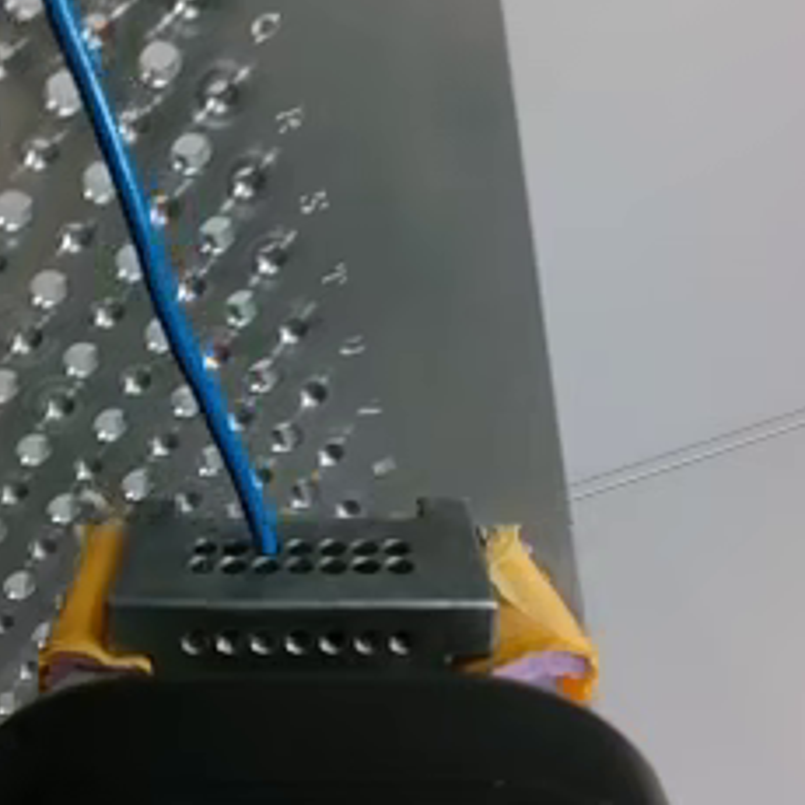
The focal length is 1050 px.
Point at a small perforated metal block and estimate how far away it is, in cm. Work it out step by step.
Pixel: (372, 589)
Opposite edges: (113, 590), (487, 585)
Apparent span = sqrt((487 - 113)**2 + (590 - 585)**2) = 374 px
Actual span ~ 3.9 cm
Depth = focal length * actual span / apparent span = 1050 * 3.9 / 374 = 10.9 cm
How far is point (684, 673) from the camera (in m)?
0.963
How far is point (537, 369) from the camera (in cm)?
27.5
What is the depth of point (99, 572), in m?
0.117
